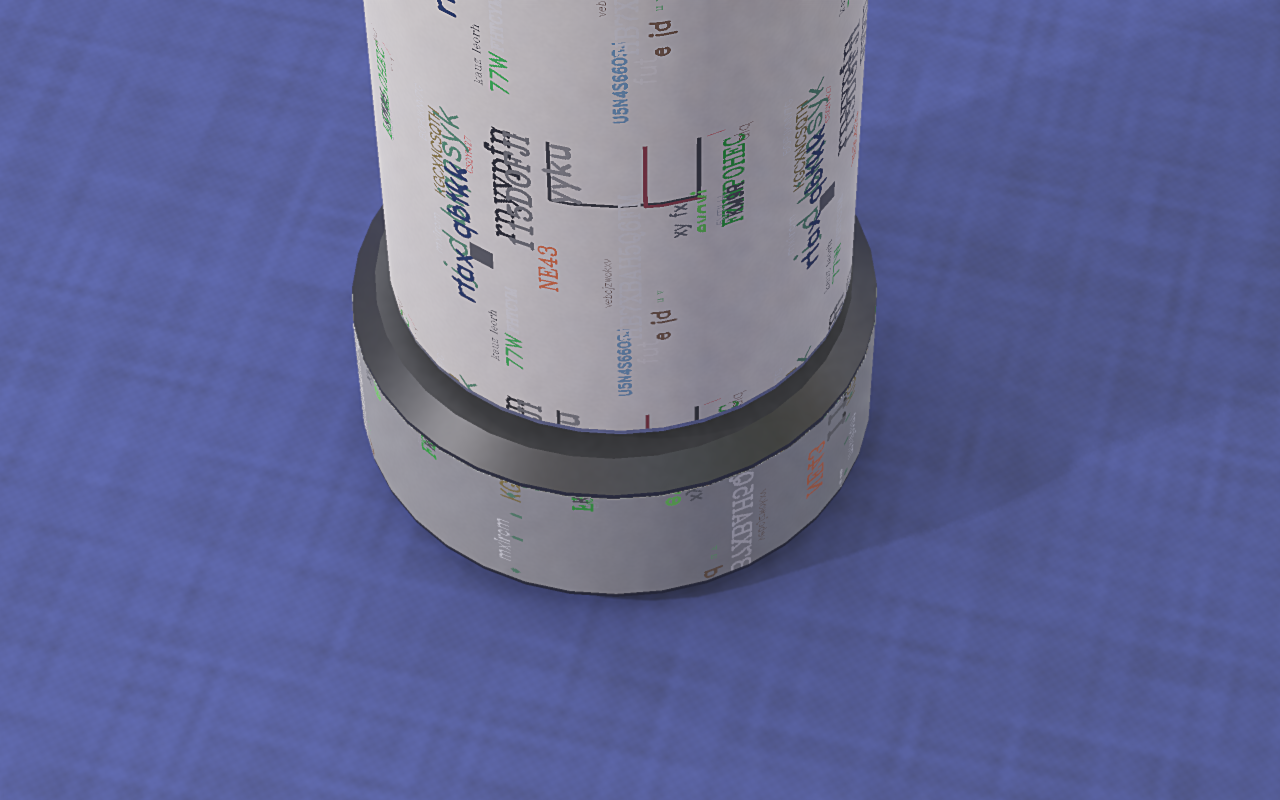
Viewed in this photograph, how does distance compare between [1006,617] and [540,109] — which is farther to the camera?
[1006,617]

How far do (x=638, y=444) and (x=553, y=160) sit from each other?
66mm

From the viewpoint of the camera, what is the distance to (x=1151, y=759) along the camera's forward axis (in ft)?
1.78

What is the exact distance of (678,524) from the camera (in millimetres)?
546

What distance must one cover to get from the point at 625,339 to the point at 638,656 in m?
0.06

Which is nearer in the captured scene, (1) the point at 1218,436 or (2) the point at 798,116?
(2) the point at 798,116

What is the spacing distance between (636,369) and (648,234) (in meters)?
0.03

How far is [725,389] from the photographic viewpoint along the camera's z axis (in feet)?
1.75

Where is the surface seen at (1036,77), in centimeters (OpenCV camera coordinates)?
(7.2, -5.9, 63.6)

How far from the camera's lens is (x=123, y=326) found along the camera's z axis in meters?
0.60

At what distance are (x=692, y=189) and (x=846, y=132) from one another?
0.03 metres

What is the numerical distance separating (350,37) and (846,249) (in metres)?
0.14

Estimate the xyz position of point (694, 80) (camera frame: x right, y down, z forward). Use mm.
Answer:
(7, -44, 477)

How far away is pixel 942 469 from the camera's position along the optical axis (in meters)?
0.58

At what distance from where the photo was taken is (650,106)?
0.48m

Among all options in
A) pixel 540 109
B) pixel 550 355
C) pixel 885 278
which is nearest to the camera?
pixel 540 109

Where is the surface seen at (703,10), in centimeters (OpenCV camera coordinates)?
(0.9, -5.2, 46.7)

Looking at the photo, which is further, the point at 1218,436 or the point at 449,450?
the point at 1218,436

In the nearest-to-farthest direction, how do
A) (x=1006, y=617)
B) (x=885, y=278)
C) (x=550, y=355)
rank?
1. (x=550, y=355)
2. (x=1006, y=617)
3. (x=885, y=278)

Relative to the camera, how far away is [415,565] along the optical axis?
0.57 m

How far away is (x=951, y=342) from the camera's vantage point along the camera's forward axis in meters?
0.60

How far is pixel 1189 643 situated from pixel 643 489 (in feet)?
0.30

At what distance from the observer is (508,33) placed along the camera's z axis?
1.546ft
